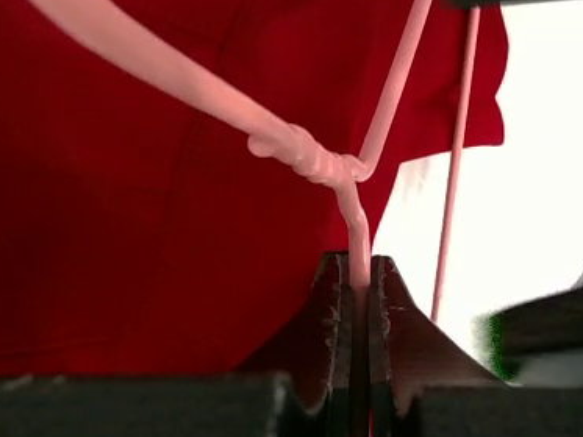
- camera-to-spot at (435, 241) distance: 24.6 cm
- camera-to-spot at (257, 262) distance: 19.2 cm
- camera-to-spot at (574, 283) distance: 28.9 cm
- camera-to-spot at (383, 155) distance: 22.0 cm
